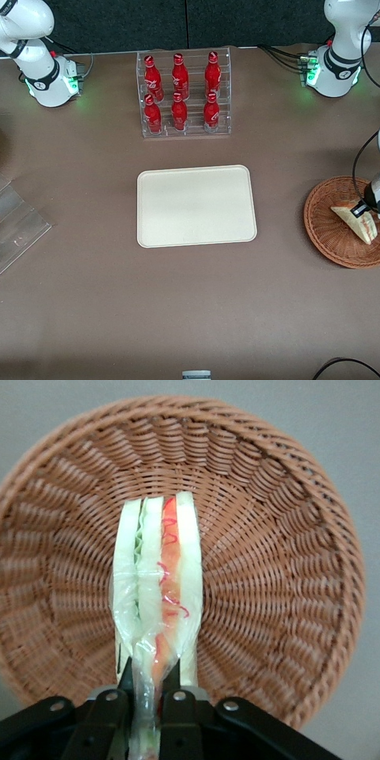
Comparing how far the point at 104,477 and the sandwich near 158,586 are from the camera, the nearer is the sandwich near 158,586.
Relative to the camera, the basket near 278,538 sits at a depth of 26.4 cm.
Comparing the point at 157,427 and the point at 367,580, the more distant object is the point at 367,580.
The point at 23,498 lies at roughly 22.3 cm from the camera.
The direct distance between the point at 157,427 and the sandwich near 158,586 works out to 12.4 cm.
